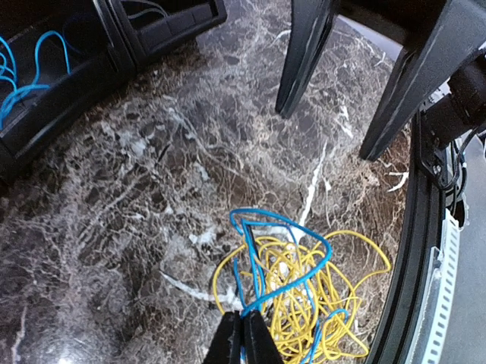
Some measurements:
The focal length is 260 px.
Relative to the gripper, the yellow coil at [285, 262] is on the right.
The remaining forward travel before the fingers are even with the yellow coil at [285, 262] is 3.0 in.
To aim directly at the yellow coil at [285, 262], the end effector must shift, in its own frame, down.
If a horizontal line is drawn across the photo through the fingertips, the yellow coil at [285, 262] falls above it.
